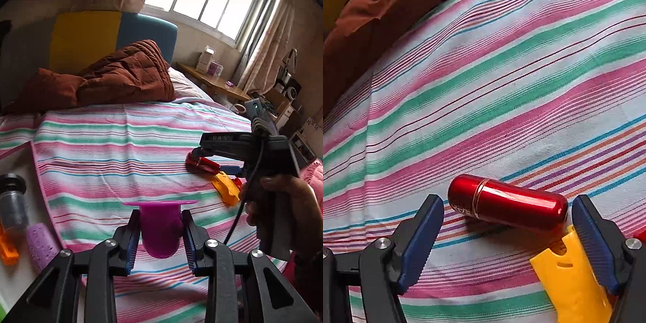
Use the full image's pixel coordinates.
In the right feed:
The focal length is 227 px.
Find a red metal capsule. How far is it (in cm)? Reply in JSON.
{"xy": [508, 207], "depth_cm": 11.7}
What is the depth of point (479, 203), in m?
0.123
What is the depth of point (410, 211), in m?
0.163
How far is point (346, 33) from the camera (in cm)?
21.8
